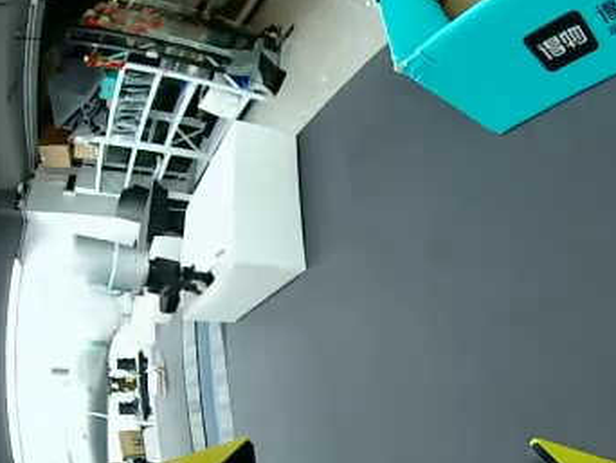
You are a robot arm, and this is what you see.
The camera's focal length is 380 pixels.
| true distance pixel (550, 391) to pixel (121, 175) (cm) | 542 |
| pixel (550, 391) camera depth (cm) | 26 |
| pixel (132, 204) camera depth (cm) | 442 |
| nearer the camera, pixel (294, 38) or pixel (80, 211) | pixel (294, 38) |
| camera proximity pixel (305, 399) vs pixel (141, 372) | pixel (305, 399) |
